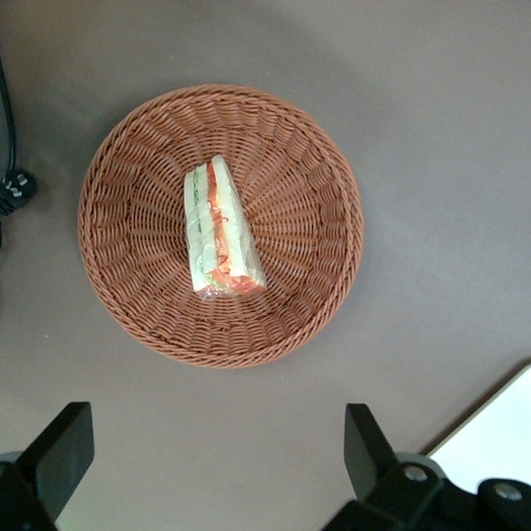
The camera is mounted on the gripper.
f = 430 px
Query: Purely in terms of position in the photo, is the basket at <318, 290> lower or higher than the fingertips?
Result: higher
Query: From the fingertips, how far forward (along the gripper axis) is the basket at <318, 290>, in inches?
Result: 12.0 inches
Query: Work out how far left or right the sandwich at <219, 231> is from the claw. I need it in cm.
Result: 1.8 centimetres to the left
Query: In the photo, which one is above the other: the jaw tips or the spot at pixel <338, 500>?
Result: the jaw tips
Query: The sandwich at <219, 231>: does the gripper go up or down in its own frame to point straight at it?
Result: up
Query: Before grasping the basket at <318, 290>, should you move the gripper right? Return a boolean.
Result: true
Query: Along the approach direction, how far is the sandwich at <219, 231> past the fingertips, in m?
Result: 0.240 metres
